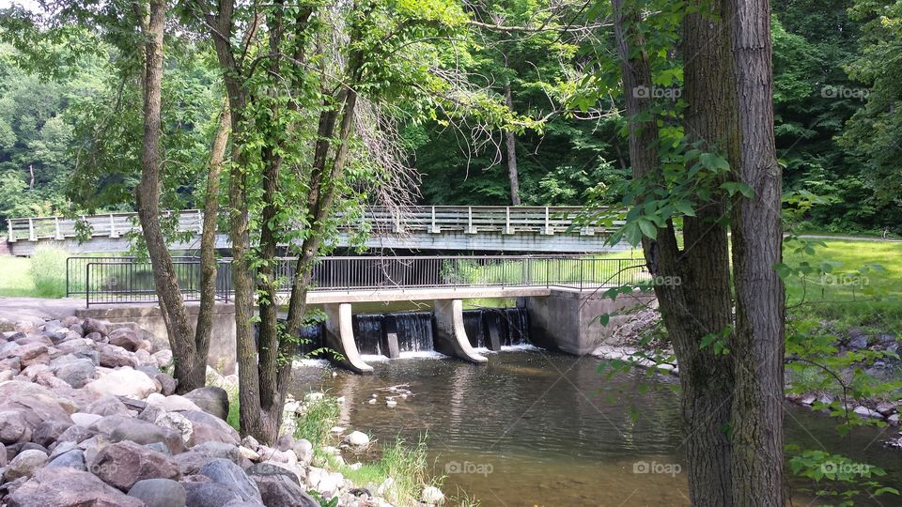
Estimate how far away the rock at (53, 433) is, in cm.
542.2
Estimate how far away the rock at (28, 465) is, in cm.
473.8
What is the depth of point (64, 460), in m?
4.762
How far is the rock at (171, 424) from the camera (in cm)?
642.2
